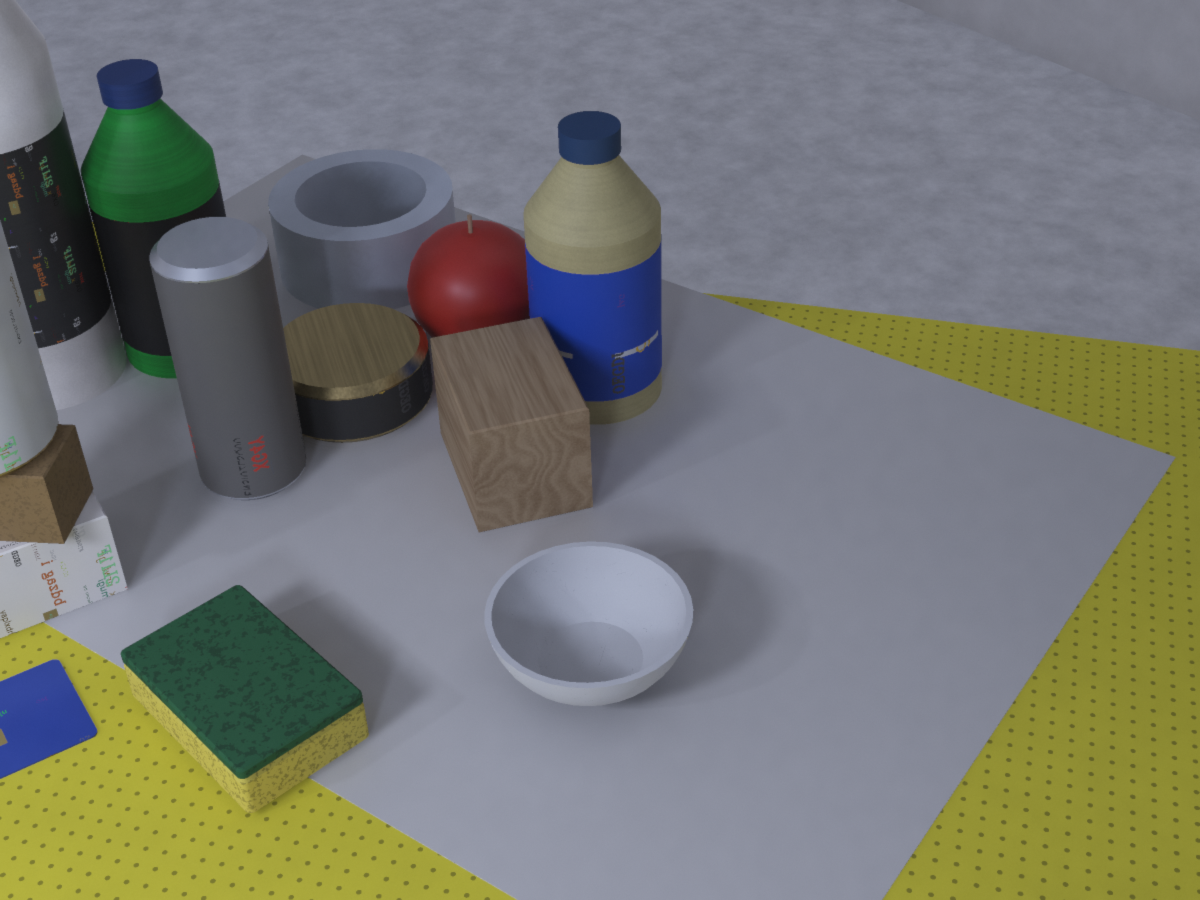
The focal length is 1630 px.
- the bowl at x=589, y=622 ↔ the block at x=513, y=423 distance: 3.9 in
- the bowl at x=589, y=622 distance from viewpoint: 28.4 in
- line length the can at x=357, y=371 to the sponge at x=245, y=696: 8.5 in
